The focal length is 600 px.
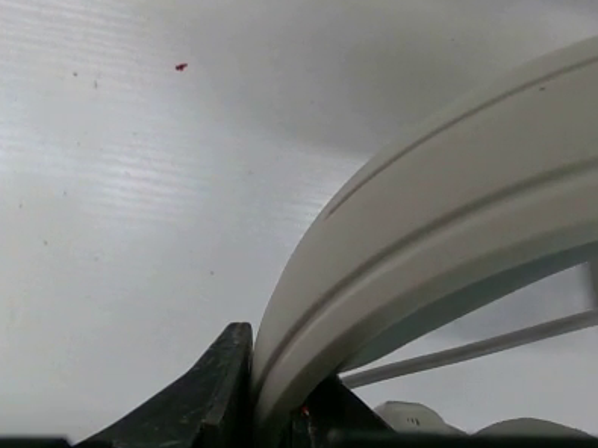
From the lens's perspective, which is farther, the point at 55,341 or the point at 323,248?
the point at 55,341

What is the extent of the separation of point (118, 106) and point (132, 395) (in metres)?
0.18

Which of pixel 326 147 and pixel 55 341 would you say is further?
pixel 55 341

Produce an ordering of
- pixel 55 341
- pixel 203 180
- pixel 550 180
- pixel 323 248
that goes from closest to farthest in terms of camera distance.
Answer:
pixel 550 180 < pixel 323 248 < pixel 203 180 < pixel 55 341

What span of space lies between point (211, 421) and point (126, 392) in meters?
0.29

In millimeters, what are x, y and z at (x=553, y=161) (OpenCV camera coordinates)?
(31, -7, 72)

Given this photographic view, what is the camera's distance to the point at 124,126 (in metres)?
0.27

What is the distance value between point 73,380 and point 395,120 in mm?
231

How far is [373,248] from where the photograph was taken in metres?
0.08

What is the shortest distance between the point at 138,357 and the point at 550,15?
0.27 metres

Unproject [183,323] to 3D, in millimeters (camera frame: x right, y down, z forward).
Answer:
(-64, 55, 328)

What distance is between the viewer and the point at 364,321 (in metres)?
0.08

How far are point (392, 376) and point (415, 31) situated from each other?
0.688 ft

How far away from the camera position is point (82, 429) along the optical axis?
1.170ft

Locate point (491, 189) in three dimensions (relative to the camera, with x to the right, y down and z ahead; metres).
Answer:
(0.024, -0.004, 0.075)

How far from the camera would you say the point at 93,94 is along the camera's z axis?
0.862 ft

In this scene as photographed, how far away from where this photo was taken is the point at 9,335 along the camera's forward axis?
1.038 ft

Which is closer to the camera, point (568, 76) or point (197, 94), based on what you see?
point (568, 76)

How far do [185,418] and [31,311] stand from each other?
258 millimetres

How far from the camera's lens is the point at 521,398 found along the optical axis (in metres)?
0.40

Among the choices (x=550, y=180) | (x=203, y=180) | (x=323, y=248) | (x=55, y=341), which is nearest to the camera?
(x=550, y=180)

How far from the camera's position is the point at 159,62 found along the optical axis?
261 mm

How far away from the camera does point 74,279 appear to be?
1.002 feet
